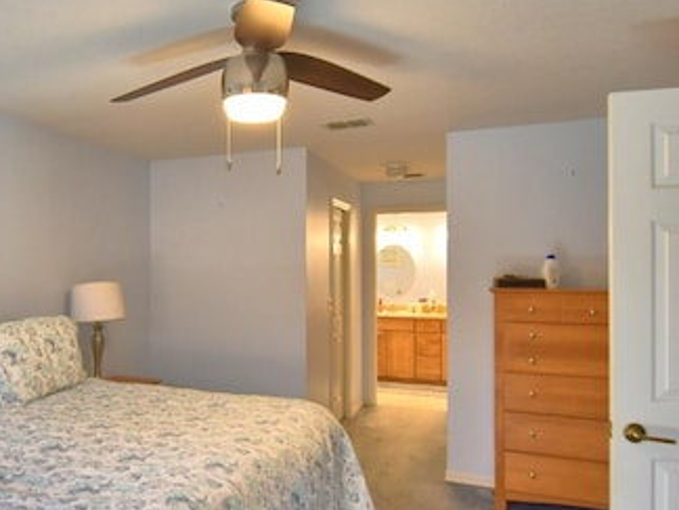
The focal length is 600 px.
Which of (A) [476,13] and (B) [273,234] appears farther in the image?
(B) [273,234]

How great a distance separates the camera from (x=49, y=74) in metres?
2.66

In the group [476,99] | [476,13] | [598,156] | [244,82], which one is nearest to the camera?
[244,82]

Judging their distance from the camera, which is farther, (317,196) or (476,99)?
(317,196)

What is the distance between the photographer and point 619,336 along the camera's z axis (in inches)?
86.7

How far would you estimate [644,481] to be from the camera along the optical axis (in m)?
2.18

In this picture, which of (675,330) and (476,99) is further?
(476,99)

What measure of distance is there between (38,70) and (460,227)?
2900 millimetres

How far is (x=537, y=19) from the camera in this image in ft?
8.18

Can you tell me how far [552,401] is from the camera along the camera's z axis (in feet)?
12.6

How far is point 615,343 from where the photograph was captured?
221cm

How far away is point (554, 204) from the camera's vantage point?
4306 millimetres

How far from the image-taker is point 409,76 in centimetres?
307

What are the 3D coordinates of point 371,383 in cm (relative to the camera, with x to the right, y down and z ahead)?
(29, 136, 660)

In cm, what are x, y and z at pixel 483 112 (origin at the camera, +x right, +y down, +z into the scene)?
(80, -84, 388)

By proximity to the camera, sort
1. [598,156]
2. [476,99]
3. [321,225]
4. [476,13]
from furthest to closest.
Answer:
[321,225] > [598,156] > [476,99] > [476,13]

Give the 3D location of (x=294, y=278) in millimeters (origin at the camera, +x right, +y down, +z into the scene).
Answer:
(-378, 180, 4696)

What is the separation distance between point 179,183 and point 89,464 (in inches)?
131

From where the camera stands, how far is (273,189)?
4.76 meters

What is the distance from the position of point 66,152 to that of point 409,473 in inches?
131

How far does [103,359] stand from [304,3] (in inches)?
123

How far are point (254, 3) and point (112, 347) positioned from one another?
129 inches

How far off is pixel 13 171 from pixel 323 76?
2.26 meters
